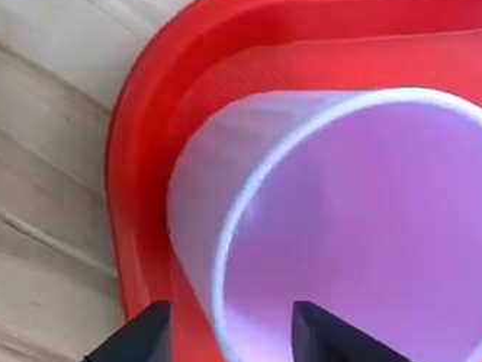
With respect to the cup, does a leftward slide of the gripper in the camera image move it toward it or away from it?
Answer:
away from it
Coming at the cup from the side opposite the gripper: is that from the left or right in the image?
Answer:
right
